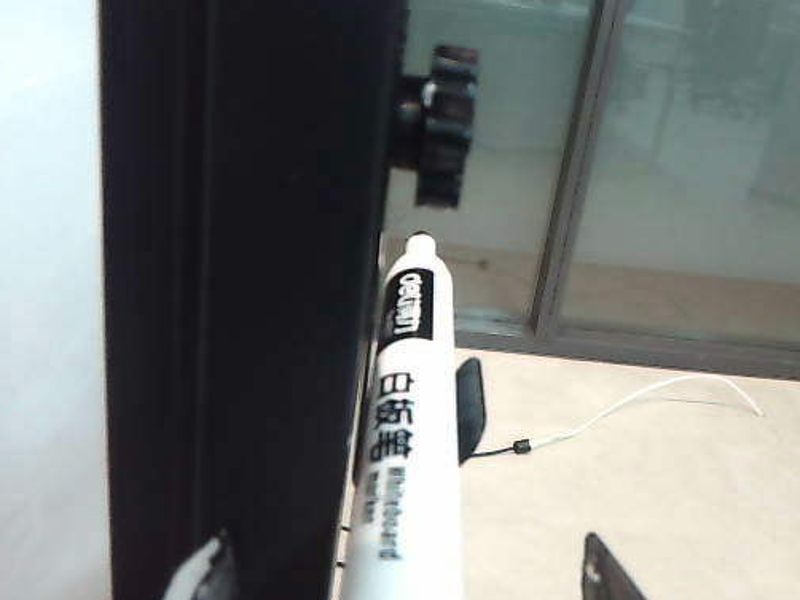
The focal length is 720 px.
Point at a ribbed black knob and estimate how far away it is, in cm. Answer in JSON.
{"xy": [439, 123], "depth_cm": 9.0}
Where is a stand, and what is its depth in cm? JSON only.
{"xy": [255, 266], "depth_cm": 9.0}
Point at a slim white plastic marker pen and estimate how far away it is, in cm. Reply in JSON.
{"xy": [410, 440], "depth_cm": 10.1}
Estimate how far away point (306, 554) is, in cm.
10.8
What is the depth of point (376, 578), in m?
0.081
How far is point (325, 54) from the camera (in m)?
0.082
